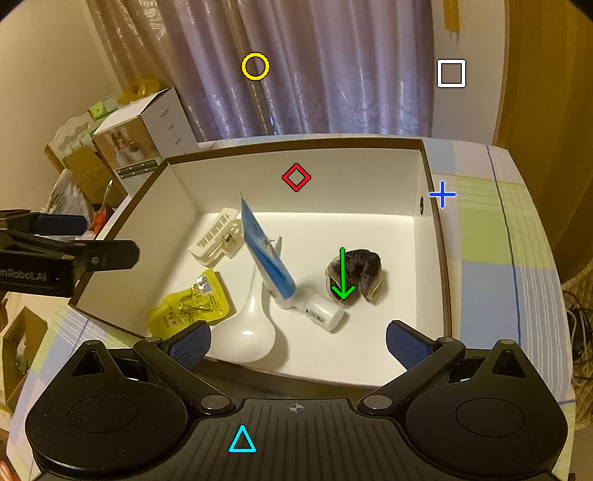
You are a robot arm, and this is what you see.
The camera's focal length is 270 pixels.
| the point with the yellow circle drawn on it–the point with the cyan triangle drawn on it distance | 146.9 centimetres |
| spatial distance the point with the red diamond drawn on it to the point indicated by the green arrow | 16.0 centimetres |
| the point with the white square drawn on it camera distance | 64.9 centimetres |
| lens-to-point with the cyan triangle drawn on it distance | 4.5 centimetres |
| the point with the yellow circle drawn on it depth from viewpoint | 112.7 centimetres |
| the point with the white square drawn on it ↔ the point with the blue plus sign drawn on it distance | 64.7 centimetres |
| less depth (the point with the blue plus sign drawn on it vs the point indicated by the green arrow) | the point indicated by the green arrow |
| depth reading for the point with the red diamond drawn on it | 33.6 centimetres |
